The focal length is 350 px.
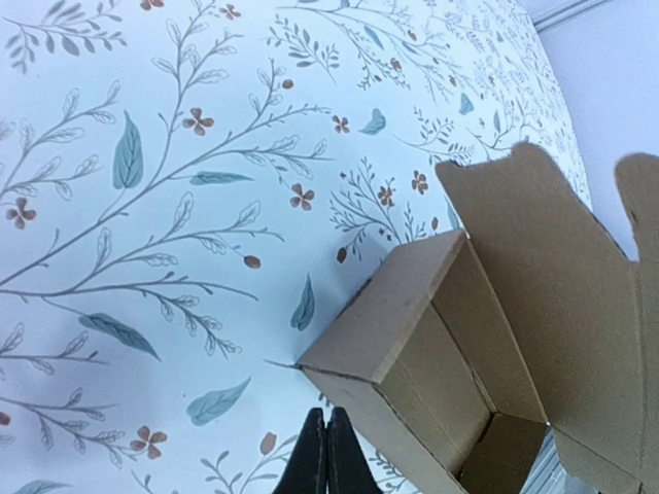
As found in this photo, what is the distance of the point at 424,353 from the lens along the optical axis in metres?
0.20

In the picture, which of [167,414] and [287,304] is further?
[287,304]

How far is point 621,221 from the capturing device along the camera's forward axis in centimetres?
51.7

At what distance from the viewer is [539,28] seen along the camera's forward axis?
0.60 m

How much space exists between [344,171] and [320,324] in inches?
3.29

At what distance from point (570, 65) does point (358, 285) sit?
0.76 meters

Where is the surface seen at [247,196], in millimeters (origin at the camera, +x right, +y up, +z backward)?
(-36, 21, -157)

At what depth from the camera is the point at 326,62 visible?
0.647 feet

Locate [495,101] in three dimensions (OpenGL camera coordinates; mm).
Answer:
(183, 152, -329)

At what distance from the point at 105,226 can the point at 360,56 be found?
0.19 m

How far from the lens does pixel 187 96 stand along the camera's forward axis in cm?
14.6

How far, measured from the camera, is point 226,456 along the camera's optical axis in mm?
130

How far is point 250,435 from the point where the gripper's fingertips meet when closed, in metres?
0.07

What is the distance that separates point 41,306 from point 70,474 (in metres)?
0.07

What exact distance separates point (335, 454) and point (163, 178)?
122 millimetres

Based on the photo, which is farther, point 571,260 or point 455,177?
point 455,177

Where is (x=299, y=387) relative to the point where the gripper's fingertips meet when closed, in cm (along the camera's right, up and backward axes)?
(-1.3, -1.6, -6.3)

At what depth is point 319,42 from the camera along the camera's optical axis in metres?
0.20

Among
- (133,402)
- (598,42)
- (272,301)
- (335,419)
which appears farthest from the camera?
(598,42)

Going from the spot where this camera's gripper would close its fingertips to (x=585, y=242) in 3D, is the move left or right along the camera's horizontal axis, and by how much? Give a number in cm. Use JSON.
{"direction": "right", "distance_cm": 8.2}

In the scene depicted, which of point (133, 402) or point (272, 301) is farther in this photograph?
point (272, 301)

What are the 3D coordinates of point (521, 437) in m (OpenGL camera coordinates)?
(0.146, -0.146, -0.206)

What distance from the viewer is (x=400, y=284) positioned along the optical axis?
15.8cm

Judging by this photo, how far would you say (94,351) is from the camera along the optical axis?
0.359ft

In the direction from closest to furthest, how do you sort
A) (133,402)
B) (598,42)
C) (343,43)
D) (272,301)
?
(133,402) < (272,301) < (343,43) < (598,42)

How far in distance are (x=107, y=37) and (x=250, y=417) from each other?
18.8cm

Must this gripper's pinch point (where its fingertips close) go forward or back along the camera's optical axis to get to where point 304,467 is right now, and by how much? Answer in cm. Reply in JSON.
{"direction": "back", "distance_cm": 2.9}
